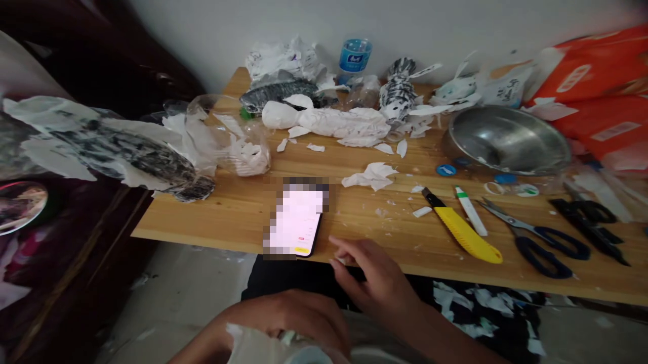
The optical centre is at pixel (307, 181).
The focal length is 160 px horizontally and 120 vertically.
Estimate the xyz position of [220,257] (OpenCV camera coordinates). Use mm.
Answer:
(-439, 513, 814)

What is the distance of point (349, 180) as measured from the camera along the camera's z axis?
11.28 inches

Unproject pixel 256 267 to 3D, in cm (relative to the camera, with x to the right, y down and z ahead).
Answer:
(-12.2, 27.5, 38.7)

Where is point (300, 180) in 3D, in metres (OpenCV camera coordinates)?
(-0.013, -0.002, 0.317)

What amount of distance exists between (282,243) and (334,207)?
0.382 ft

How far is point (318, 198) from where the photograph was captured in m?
0.29

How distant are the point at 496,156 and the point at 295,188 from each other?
0.43 meters

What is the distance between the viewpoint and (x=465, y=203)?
285 mm

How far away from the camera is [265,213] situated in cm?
25.1

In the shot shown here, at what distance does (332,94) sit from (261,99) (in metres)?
0.17

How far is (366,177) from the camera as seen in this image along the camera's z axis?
0.952 feet

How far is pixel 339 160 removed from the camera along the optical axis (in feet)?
1.07

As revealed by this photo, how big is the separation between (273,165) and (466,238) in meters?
0.36

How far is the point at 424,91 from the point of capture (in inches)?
16.74

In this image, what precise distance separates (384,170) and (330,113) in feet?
0.55

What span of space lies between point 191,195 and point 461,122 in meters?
0.55

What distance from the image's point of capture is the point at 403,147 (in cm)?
33.9

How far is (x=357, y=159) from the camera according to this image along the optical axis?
328 millimetres
